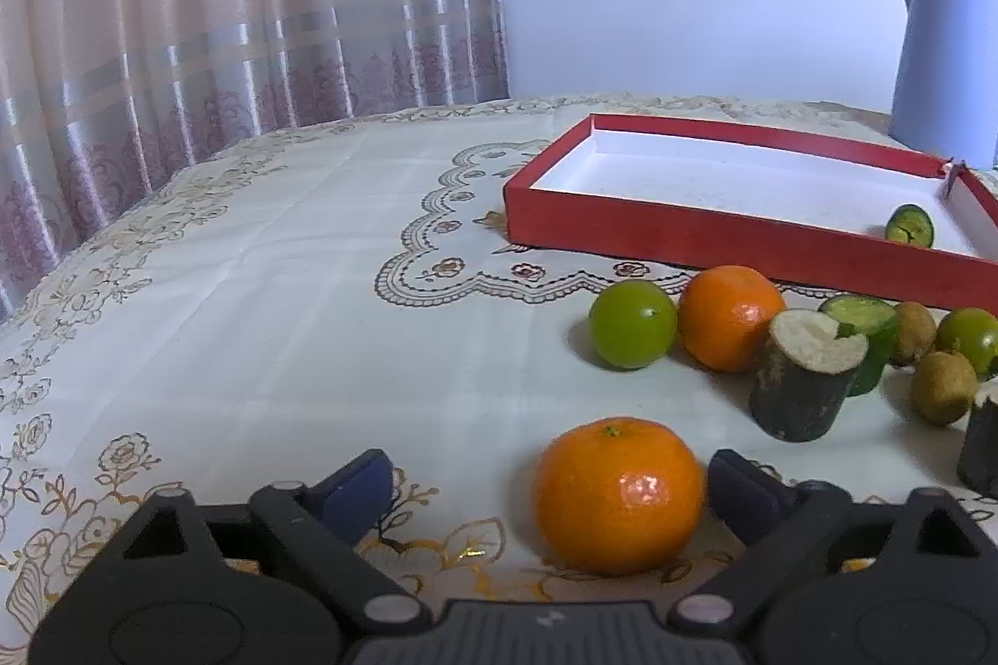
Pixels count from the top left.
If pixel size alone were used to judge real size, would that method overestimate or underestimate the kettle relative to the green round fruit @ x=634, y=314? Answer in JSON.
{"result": "underestimate"}
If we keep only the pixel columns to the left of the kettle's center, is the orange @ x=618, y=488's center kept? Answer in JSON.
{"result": "yes"}
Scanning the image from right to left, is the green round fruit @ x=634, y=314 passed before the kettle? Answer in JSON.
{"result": "no"}
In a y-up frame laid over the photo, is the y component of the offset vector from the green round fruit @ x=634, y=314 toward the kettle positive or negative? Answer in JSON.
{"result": "positive"}
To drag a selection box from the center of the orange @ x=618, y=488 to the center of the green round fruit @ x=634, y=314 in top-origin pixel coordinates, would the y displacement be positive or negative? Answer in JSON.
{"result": "negative"}
